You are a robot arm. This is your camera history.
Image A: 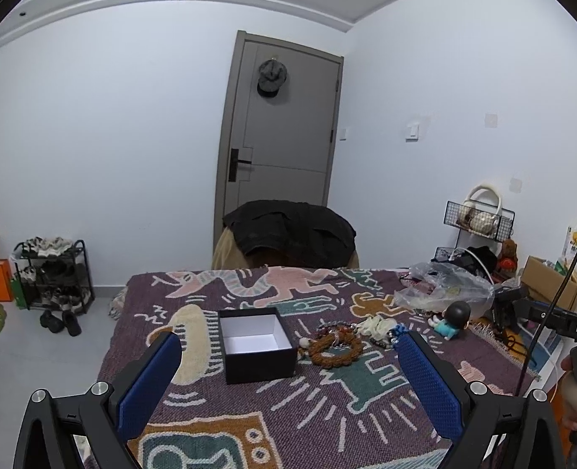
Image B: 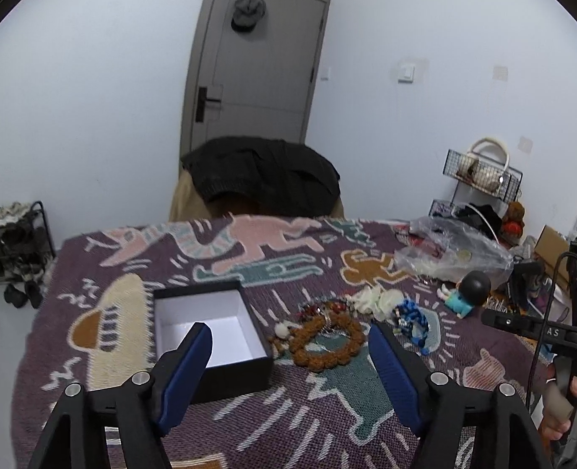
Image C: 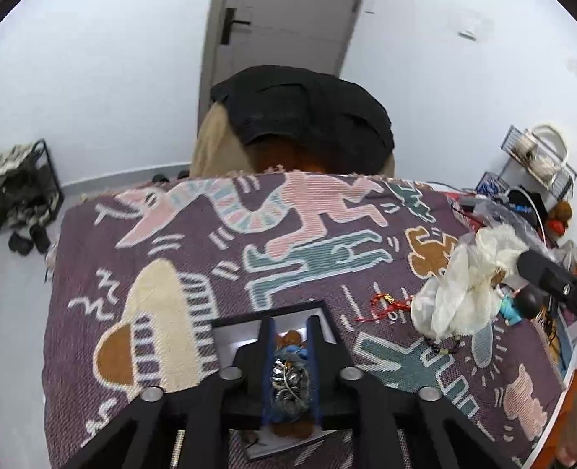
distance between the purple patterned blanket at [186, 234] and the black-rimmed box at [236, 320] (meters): 0.17
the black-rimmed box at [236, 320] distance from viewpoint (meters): 0.20
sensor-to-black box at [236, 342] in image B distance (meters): 0.27
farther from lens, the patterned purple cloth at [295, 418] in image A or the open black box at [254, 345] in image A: open black box
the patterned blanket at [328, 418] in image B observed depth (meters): 0.21
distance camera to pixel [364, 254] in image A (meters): 1.62
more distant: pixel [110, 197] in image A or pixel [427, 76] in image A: pixel [110, 197] in image A
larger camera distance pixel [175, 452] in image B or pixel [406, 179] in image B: pixel [406, 179] in image B
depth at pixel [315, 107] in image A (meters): 1.83
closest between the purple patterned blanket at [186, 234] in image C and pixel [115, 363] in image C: pixel [115, 363] in image C
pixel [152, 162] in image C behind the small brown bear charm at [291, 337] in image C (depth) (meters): 1.25
